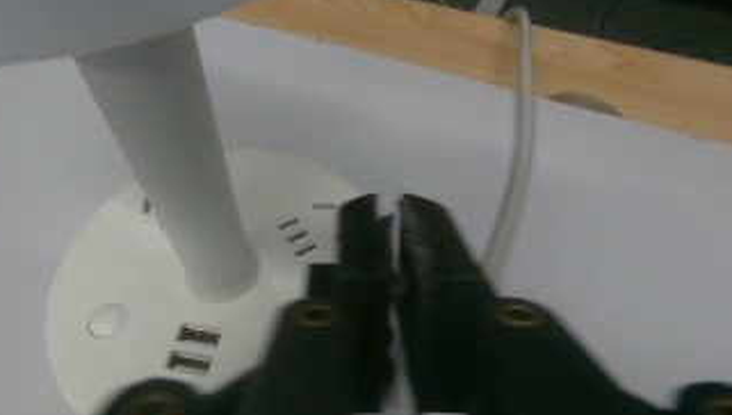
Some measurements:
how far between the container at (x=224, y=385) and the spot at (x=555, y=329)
container not visible
